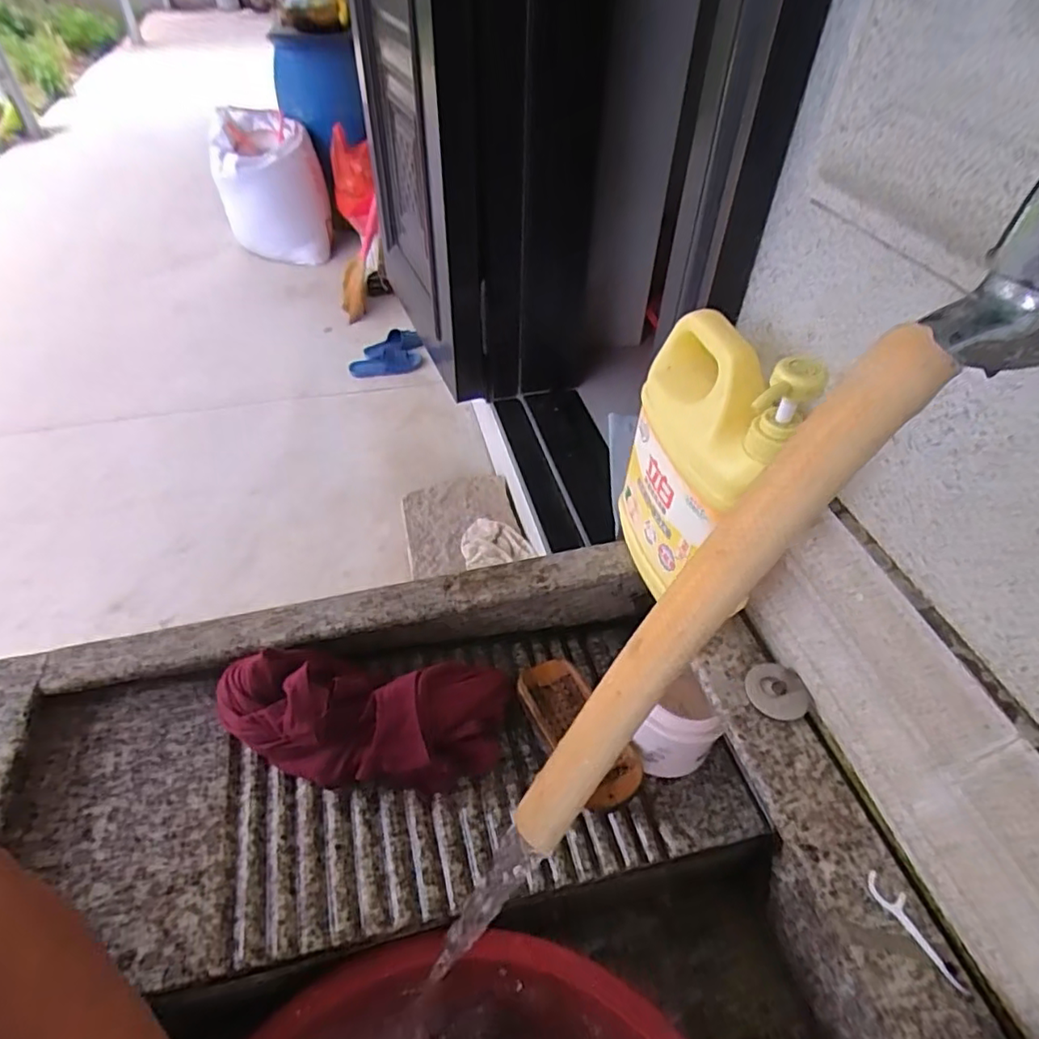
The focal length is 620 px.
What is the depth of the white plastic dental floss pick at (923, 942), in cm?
37.2
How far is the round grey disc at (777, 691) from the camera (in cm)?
47.1
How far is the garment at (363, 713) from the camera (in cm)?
48.4
